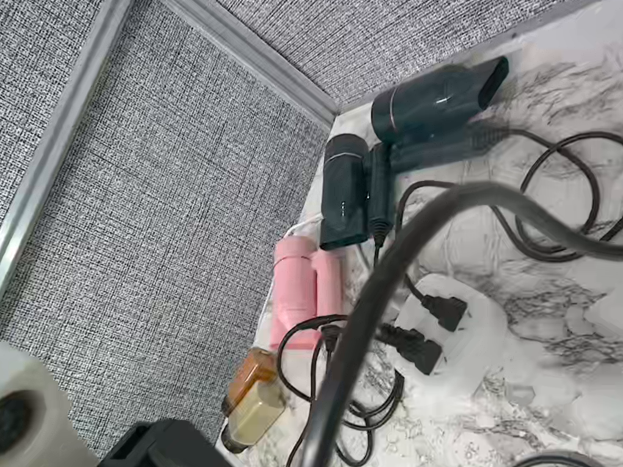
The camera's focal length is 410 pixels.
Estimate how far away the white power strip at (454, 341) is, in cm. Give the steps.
Actual span ≈ 10.3 cm
Endpoints: (399, 314), (498, 364)
Span in pixels = √((498 − 399)² + (364 − 314)²) = 111 px
Depth = focal length × actual span ÷ span in pixels = 410 × 10.3 ÷ 111 = 38.0 cm
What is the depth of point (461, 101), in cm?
44.4
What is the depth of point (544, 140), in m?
0.387
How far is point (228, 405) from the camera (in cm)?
64.1
